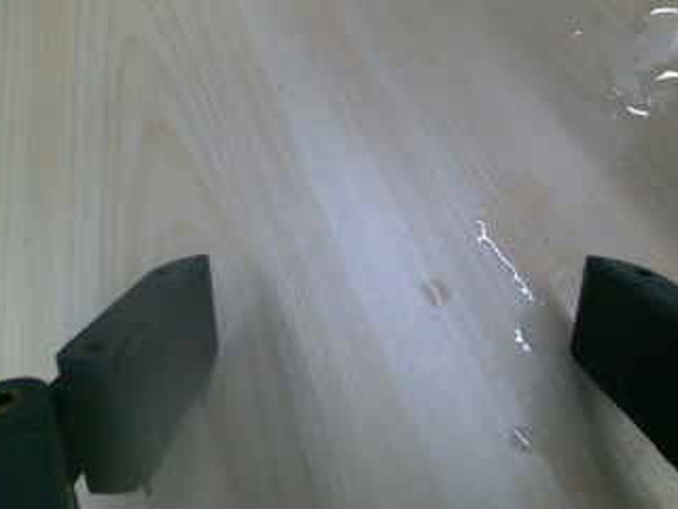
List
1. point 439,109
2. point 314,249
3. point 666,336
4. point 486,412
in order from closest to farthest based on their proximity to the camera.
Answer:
point 666,336 → point 486,412 → point 314,249 → point 439,109

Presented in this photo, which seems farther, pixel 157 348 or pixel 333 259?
pixel 333 259

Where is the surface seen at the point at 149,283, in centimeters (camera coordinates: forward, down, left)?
(7.8, 0.5, 3.2)

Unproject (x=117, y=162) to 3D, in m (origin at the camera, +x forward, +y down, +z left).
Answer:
(0.131, -0.026, 0.062)

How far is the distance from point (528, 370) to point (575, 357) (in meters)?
0.011

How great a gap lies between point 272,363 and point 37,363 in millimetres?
52

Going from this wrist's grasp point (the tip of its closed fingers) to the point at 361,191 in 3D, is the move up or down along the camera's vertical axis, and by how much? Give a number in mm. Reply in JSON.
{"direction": "up", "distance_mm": 23}

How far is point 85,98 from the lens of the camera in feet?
0.470

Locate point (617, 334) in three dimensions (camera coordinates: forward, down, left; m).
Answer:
(0.075, 0.013, -0.047)

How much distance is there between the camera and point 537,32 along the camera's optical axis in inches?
6.03

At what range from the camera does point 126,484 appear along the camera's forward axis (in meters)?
0.062

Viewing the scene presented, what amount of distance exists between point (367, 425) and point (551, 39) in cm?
13.8

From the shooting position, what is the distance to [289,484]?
0.090 m

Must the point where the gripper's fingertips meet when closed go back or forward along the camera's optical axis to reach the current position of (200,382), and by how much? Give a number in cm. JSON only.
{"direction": "back", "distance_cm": 1.8}

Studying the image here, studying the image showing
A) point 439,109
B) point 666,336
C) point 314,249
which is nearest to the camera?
point 666,336

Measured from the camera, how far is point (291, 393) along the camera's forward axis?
0.099 metres

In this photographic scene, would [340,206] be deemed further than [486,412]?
Yes

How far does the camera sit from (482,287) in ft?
0.357

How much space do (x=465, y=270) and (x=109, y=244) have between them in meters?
0.089

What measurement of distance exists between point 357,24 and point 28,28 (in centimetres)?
11.3

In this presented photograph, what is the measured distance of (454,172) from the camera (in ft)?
0.412

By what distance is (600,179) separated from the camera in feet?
0.404

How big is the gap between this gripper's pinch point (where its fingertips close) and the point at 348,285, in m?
0.010

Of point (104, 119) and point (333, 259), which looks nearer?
point (333, 259)

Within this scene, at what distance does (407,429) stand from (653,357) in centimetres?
4.7

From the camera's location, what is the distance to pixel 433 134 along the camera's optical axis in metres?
0.132

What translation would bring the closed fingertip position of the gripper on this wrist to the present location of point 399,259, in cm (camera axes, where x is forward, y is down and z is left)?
(0.1, -0.5, -0.3)
